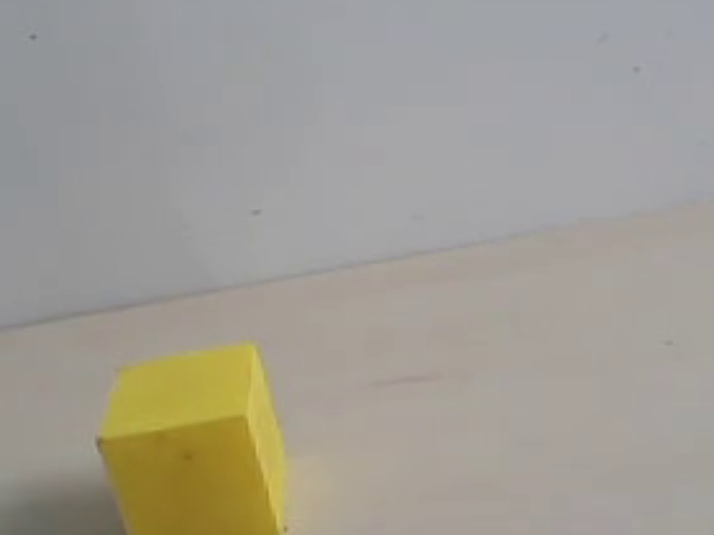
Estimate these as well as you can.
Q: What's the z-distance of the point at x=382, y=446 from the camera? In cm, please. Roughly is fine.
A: ~51 centimetres.
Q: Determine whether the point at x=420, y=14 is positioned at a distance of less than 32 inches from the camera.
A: Yes.
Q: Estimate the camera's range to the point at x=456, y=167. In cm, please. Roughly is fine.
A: ~67 centimetres.
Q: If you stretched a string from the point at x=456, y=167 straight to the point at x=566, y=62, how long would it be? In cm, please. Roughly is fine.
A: ~8 centimetres.
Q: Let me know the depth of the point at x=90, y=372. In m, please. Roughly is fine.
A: ~0.63 metres.
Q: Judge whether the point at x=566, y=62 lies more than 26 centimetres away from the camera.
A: Yes.
